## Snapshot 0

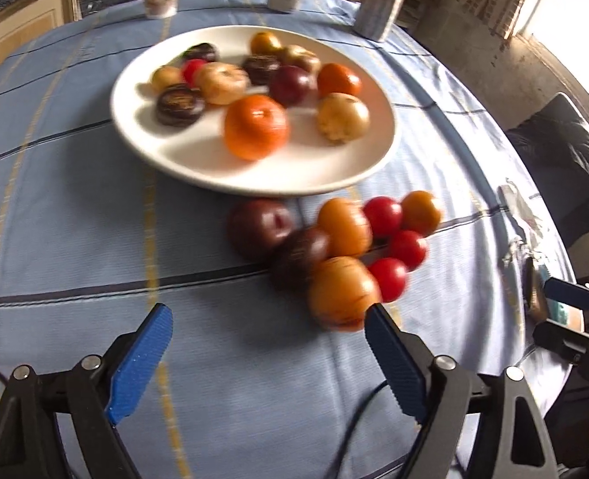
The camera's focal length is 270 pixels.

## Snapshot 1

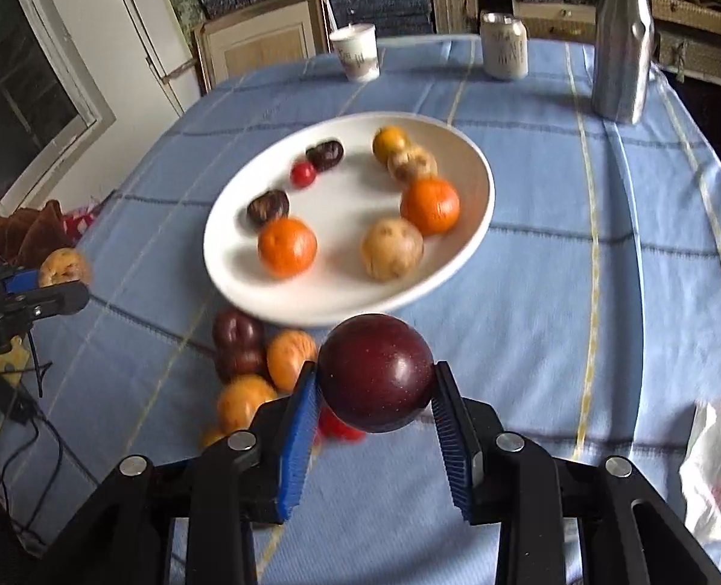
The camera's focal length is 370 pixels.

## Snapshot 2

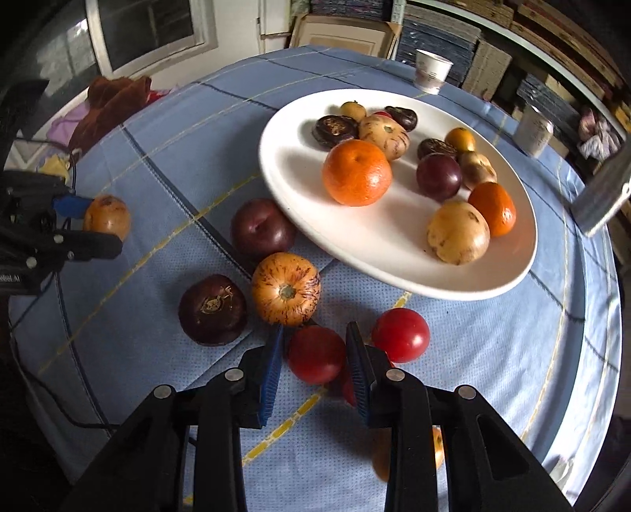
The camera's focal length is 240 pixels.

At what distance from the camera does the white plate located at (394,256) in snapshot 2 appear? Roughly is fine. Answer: 16 centimetres.
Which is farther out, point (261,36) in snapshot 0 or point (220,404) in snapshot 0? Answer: Point (261,36) in snapshot 0.
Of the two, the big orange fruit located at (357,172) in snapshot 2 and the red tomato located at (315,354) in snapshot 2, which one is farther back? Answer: The big orange fruit.
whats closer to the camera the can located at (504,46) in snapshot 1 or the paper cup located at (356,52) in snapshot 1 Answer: The can.
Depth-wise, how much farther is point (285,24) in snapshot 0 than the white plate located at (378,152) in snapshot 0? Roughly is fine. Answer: 15 centimetres.
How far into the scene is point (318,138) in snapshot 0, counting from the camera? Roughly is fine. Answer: 22 centimetres.
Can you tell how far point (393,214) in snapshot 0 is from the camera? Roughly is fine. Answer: 19 centimetres.
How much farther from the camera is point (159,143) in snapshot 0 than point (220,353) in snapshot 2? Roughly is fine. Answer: 5 centimetres.
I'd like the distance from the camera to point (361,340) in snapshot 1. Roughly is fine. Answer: 11 centimetres.
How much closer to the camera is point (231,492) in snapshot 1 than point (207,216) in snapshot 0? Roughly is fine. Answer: 12 centimetres.
